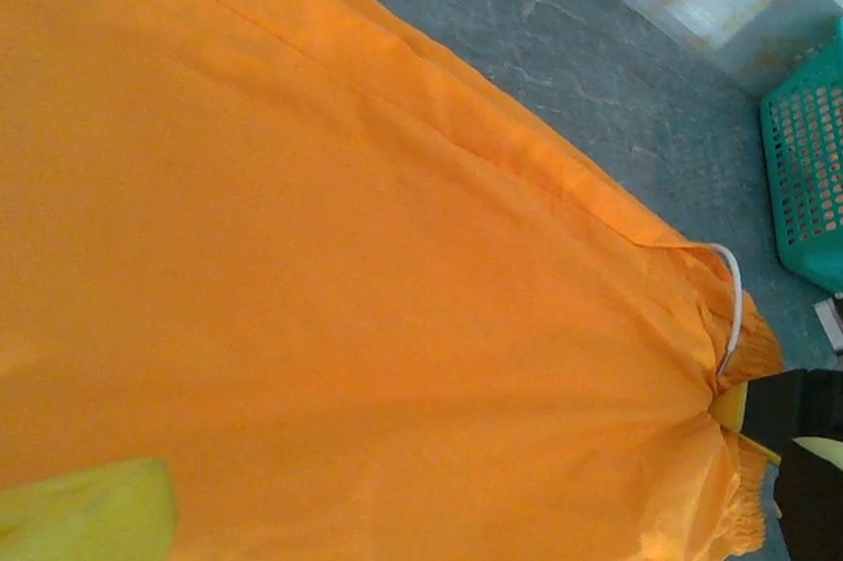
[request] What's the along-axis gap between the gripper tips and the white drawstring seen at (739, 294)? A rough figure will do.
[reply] 31cm
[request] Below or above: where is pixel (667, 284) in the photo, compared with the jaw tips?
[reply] above
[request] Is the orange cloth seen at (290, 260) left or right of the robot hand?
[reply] left
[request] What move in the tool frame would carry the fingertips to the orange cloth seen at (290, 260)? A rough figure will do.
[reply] left by 8cm, down by 5cm and forward by 17cm
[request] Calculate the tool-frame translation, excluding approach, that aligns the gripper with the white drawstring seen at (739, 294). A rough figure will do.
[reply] right by 19cm and down by 15cm
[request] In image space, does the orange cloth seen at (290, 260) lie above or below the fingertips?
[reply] above
